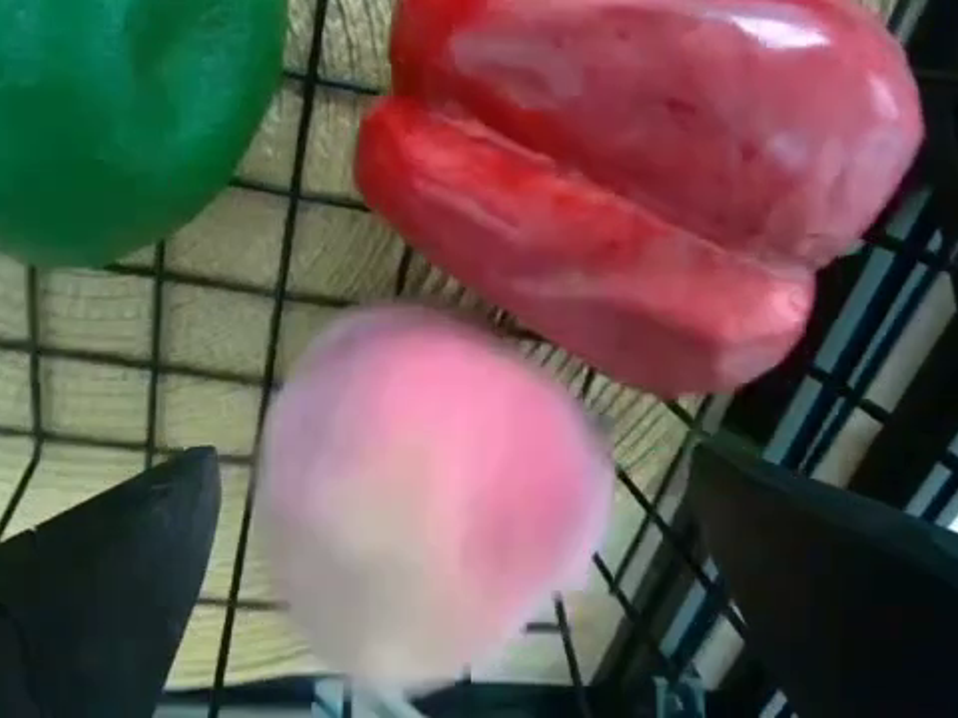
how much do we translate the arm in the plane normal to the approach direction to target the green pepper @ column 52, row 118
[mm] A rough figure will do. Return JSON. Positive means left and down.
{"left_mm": 58, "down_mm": -56}
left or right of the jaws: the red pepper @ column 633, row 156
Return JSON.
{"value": "right"}
